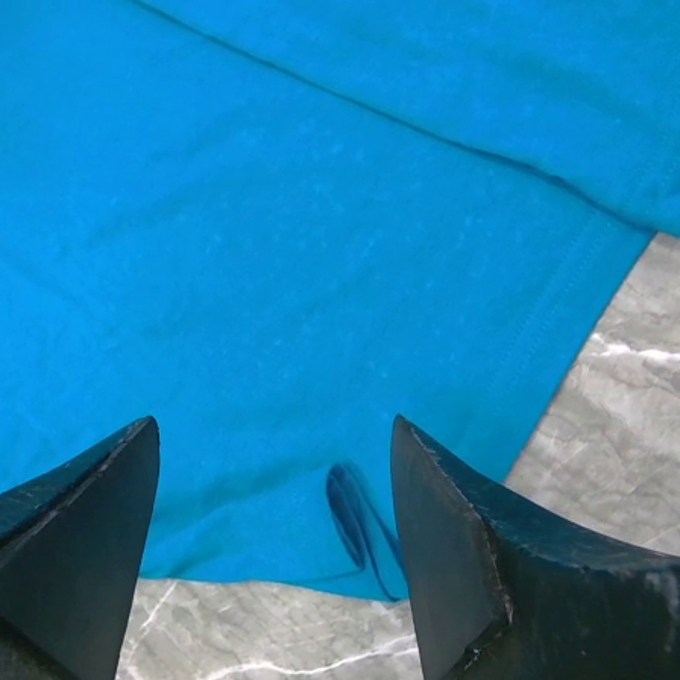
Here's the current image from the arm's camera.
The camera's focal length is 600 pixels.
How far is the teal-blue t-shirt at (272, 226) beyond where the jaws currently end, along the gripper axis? 123 millimeters
